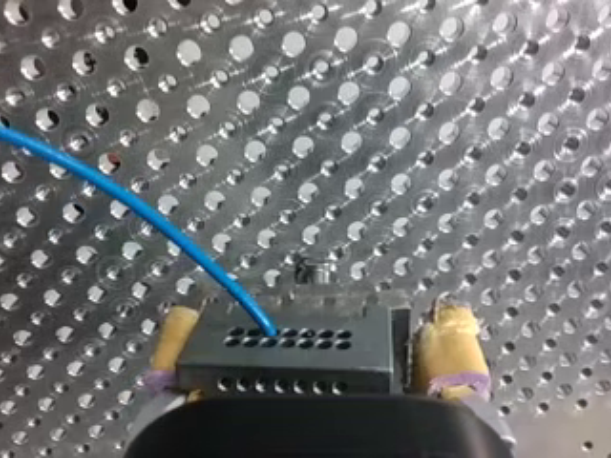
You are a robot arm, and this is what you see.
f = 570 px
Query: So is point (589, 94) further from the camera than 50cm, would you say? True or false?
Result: False.
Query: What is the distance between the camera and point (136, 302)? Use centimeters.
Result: 26.4cm.
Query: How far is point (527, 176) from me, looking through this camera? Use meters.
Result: 0.242m.
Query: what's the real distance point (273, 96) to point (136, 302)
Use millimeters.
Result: 113mm.
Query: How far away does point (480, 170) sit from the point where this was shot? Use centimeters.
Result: 24.1cm.
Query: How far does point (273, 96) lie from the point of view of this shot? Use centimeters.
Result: 22.8cm.
